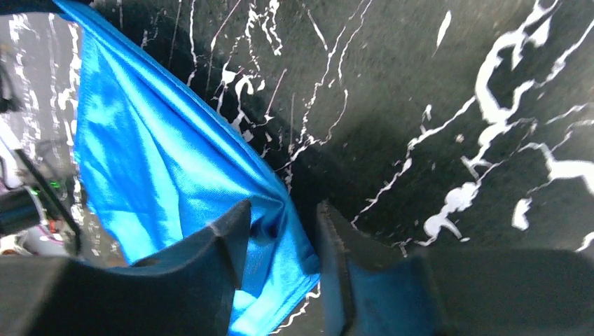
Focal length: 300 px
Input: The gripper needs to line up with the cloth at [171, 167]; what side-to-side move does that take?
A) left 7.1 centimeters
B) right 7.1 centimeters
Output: A
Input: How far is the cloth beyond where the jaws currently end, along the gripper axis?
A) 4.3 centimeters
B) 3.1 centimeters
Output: A
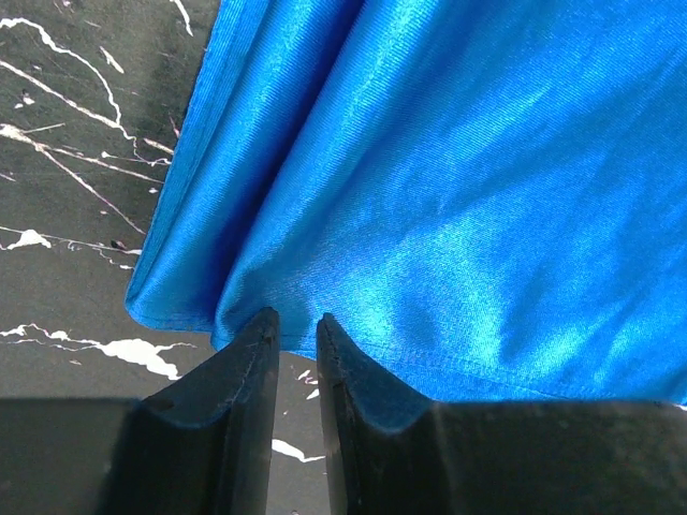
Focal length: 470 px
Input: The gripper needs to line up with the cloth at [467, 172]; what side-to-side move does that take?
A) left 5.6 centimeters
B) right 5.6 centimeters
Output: B
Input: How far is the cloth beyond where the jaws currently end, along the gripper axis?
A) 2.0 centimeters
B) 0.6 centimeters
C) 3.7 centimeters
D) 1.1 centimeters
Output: C
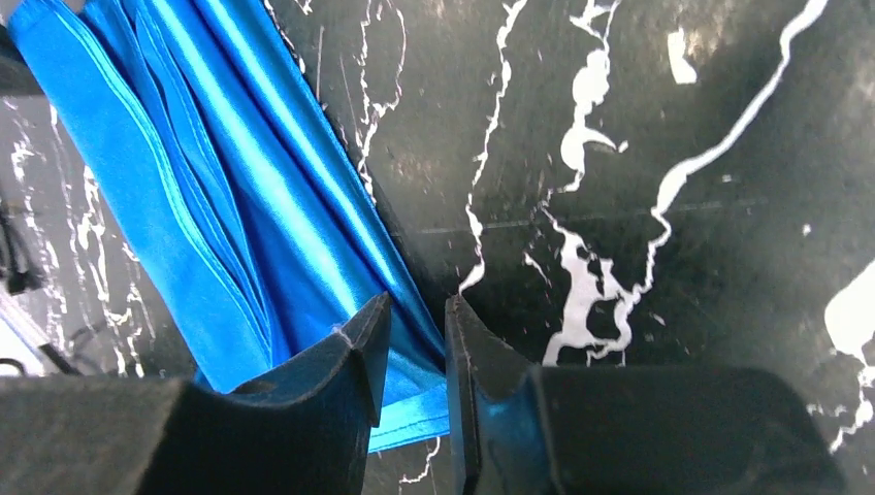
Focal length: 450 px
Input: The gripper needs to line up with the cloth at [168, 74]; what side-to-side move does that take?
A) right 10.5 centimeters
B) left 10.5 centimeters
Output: B
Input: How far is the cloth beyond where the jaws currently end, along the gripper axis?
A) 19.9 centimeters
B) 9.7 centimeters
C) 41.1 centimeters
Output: B
